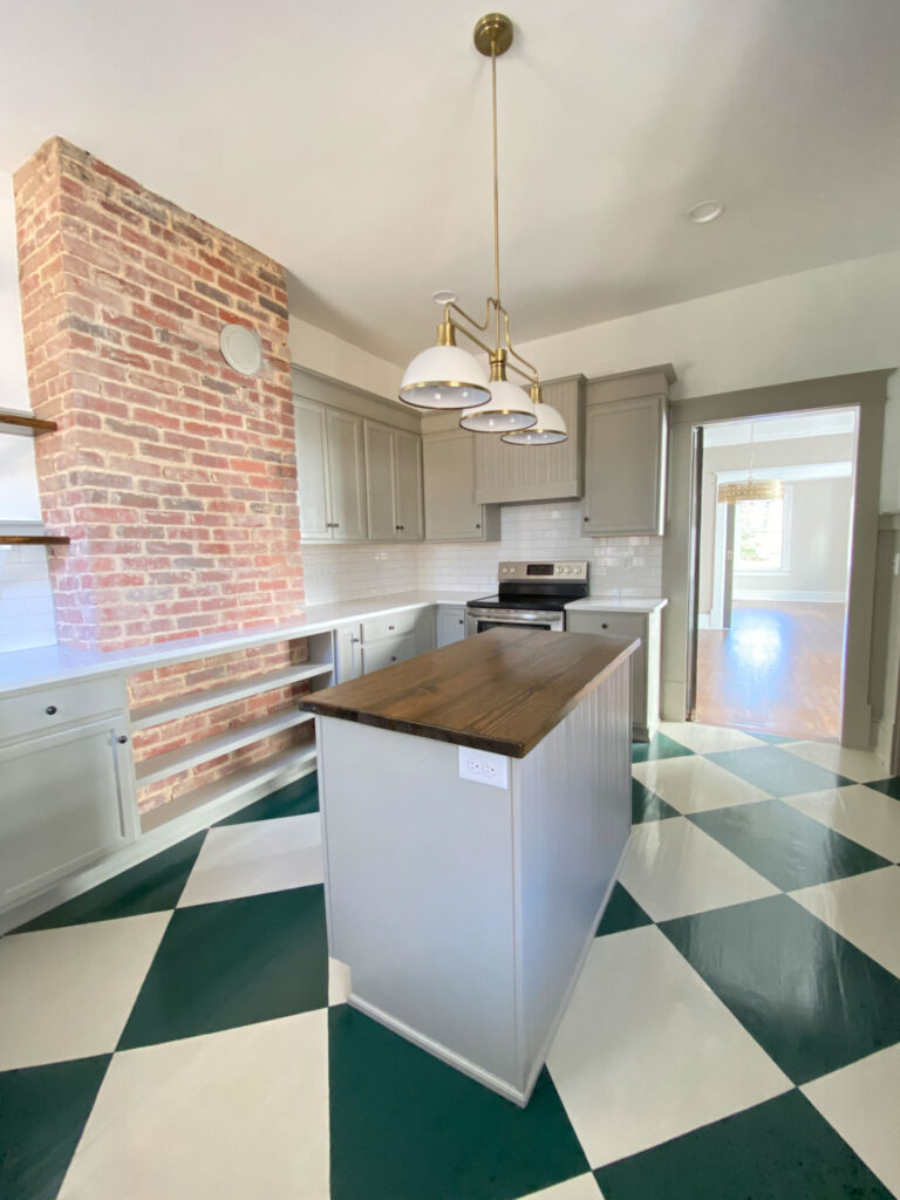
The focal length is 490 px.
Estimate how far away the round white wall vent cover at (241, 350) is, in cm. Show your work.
Opposite edges: (241, 325), (241, 375)
Real size ≈ 26.6 cm
Size in the image = 375 - 325 = 50 px
Depth = focal length · real size / size in the image = 490 · 26.6 / 50 = 260.7 cm
